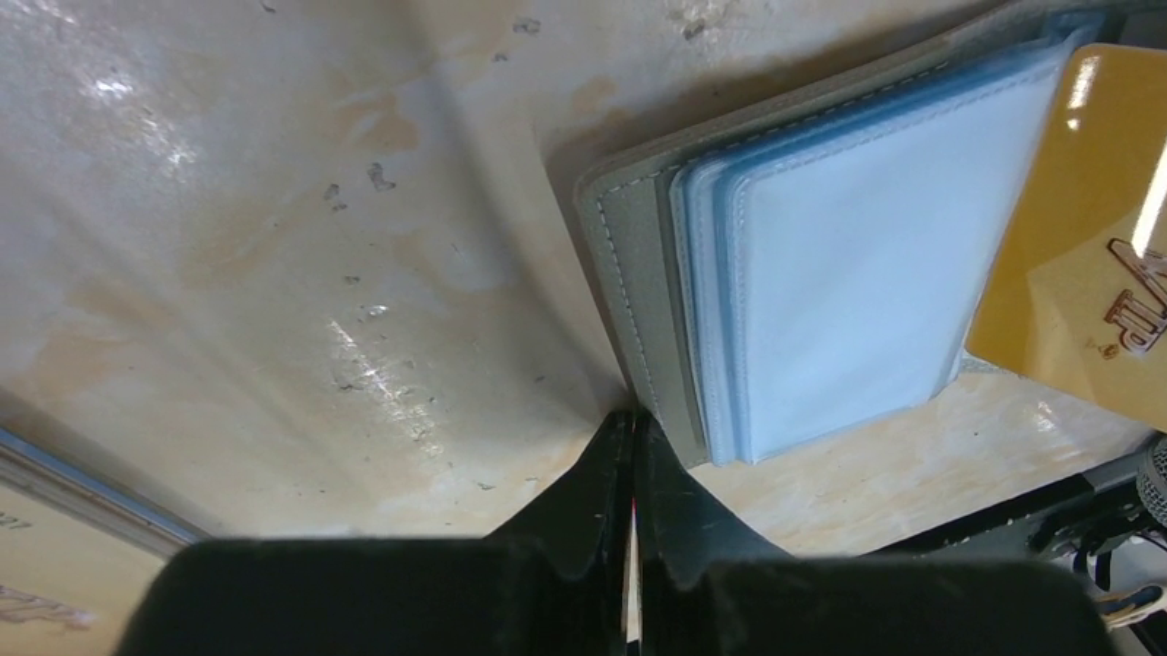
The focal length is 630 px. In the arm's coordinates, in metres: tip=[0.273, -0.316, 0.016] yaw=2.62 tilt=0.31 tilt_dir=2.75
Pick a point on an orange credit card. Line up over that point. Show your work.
Orange credit card: at (1116, 269)
Spot straight below the gripper: (625, 423)
Error right in the picture ≈ 0.087 m
Error up in the picture ≈ 0.048 m
Picture right, in the arm's axes = (cos(yaw), sin(yaw)) = (cos(2.62), sin(2.62)) = (-0.867, 0.498)
Picture up, in the arm's axes = (-sin(yaw), cos(yaw)) = (-0.498, -0.867)
Move = error right × picture right + error up × picture up = 0.087 × (-0.867, 0.498) + 0.048 × (-0.498, -0.867) = (-0.099, 0.002) m
New position = tip + move = (0.273, -0.316) + (-0.099, 0.002) = (0.174, -0.314) m
Distance to move = √((-0.099)² + 0.002²) = 0.099 m
Lined up to begin with (within 0.02 m)? 0.099 ≥ 0.02, so no
